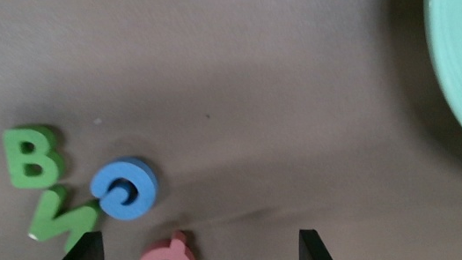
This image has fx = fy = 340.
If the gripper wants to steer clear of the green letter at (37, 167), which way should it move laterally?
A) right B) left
A)
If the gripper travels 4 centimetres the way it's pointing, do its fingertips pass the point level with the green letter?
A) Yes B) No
A)
